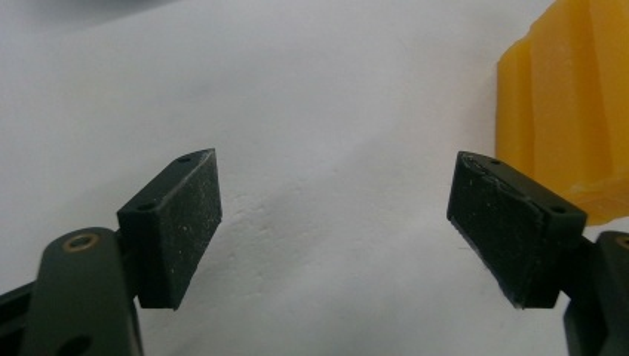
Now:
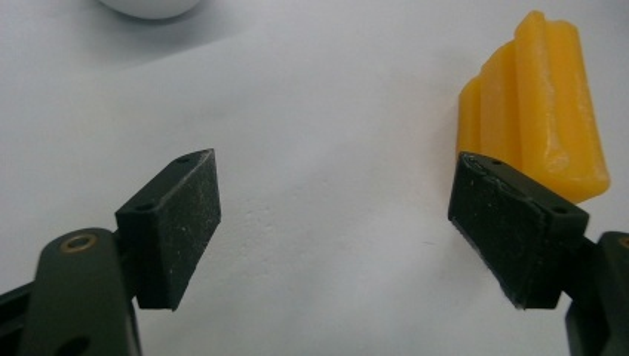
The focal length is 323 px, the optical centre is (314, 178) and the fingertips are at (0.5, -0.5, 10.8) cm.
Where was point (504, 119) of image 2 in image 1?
[573, 89]
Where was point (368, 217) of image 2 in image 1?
[389, 216]
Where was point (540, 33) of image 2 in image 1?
out of view
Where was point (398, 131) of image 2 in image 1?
[424, 108]
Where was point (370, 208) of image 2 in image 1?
[391, 205]
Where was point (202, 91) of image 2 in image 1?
[185, 59]
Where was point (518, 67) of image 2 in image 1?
[595, 19]
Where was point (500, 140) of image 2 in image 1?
[567, 117]
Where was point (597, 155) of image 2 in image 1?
out of view
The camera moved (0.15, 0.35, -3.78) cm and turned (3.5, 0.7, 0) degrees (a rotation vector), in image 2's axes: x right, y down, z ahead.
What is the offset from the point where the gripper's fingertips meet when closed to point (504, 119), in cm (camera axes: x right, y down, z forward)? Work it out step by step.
Match in image 1: (573, 89)
Lens distortion: small
Without the rotation = (573, 89) rotated by (-3.5, -0.7, 0) degrees = (563, 111)
Parallax in x = 563 - 504 = 59 px
Pixels from centre = 563 - 314 = 249 px
Depth = (focal length * move right - pixels from centre * move ahead) / parallax = (323 * 0.15 - 249 * (-3.78)) / 59 = (48.45 - (-941.22)) / 59 = 989.67 / 59 = 16.8 cm
Right of the camera = (x - centre x) * depth / focal length = (504 - 314) * 16.8 / 323 = 9.9 cm
Down from the camera = (y - centre y) * depth / focal length = (119 - 178) * 16.8 / 323 = -3.1 cm
From the fingertips = (right, down, depth) - fingertips = (9.9, -3.1, 16.8) - (0.5, -0.5, 10.8) = (9.4, -2.6, 6.0) cm
If I closed now, would that point be between the fingertips? no
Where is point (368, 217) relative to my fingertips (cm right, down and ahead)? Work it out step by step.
Match in image 1: (389, 216)
Lens distortion: small
Without the rotation = (389, 216) rotated by (-3.5, -0.7, 0) degrees = (386, 236)
Parallax in y = 236 - 217 = 19 px
Pixels from centre = 236 - 178 = 58 px
Depth = (focal length * move down - pixels from centre * move ahead) / parallax = (323 * 0.35 - 58 * (-3.78)) / 19 = (113.05 - (-219.24)) / 19 = 332.29 / 19 = 17.5 cm
Right of the camera = (x - centre x) * depth / focal length = (368 - 314) * 17.5 / 323 = 2.9 cm
Down from the camera = (y - centre y) * depth / focal length = (217 - 178) * 17.5 / 323 = 2.1 cm
From the fingertips = (right, down, depth) - fingertips = (2.9, 2.1, 17.5) - (0.5, -0.5, 10.8) = (2.4, 2.6, 6.7) cm
If I closed now, would that point be between the fingertips? no
